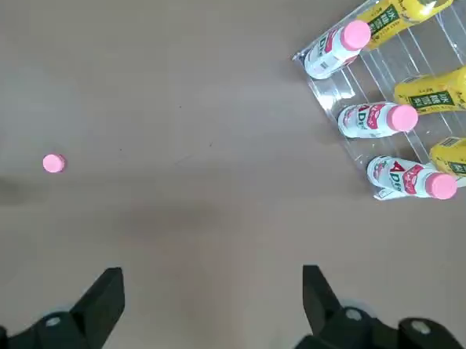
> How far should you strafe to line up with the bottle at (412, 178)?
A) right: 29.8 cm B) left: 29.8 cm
A
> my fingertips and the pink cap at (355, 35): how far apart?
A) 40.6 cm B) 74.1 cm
A
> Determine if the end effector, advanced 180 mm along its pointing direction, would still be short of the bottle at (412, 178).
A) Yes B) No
A
